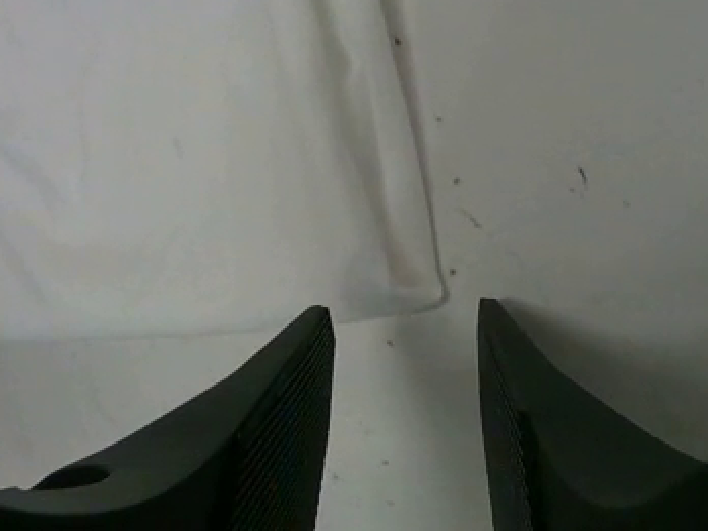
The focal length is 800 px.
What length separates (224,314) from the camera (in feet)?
0.704

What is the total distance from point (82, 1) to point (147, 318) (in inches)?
3.85

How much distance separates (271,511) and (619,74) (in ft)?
0.273

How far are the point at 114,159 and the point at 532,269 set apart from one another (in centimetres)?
14.8

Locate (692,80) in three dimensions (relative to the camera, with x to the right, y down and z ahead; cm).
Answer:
(5.1, -2.8, 11.5)

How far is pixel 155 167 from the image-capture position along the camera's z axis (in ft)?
0.749

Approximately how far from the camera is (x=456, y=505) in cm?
16.5

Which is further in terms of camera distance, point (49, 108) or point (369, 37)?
point (49, 108)

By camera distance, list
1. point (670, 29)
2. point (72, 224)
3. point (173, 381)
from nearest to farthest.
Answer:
point (670, 29) < point (173, 381) < point (72, 224)

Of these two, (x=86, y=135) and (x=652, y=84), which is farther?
(x=86, y=135)

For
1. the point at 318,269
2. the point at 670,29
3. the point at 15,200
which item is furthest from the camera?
the point at 15,200

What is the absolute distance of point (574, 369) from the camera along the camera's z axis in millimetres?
139

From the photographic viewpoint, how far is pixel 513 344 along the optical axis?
4.72 inches

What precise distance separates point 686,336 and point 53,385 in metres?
0.241

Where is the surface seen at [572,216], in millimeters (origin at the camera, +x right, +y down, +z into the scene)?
(37, -8, 134)

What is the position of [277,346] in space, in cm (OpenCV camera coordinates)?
(-1.1, 1.2, 12.6)

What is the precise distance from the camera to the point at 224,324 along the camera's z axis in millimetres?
215

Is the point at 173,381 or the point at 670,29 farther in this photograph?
the point at 173,381

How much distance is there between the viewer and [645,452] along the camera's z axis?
78 millimetres

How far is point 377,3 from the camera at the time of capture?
0.519 ft

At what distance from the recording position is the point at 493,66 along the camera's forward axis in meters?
0.141

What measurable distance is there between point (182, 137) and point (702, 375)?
147mm

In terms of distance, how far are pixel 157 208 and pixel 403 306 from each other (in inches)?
3.72
